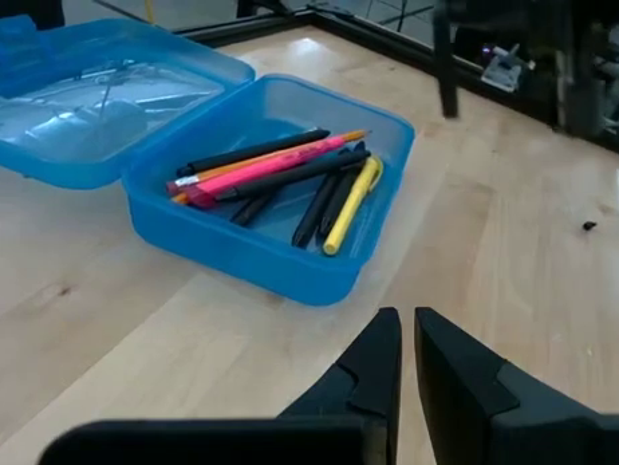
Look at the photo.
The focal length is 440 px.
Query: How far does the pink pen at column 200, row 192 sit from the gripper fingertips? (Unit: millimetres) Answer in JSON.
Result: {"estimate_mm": 188}
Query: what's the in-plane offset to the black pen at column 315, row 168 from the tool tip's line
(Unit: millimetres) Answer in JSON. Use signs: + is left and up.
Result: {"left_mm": 44, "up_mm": 2}
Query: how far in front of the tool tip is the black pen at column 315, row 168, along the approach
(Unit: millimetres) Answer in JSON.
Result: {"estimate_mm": 207}
